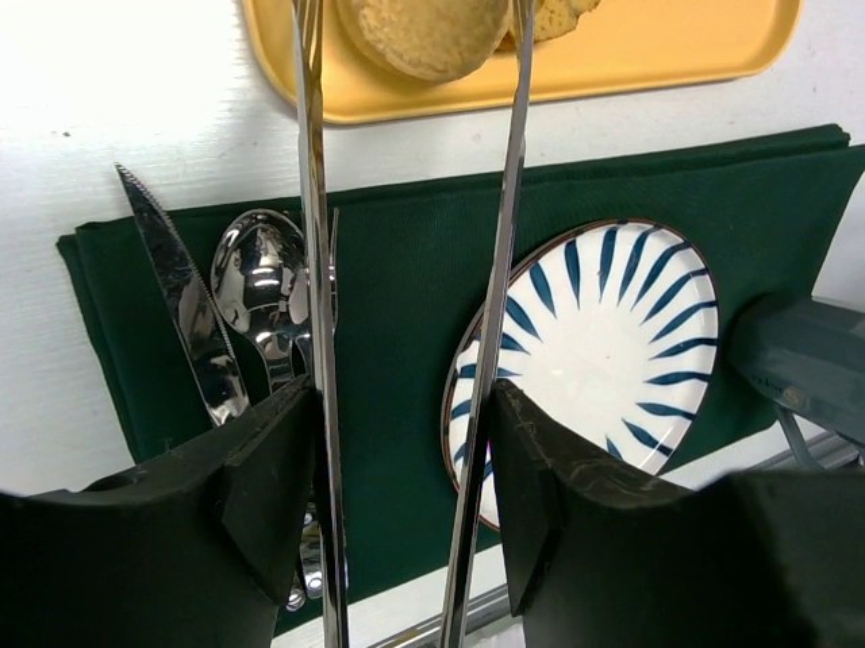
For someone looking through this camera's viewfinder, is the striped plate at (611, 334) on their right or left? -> right
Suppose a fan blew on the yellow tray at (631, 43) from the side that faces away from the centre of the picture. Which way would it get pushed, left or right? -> left
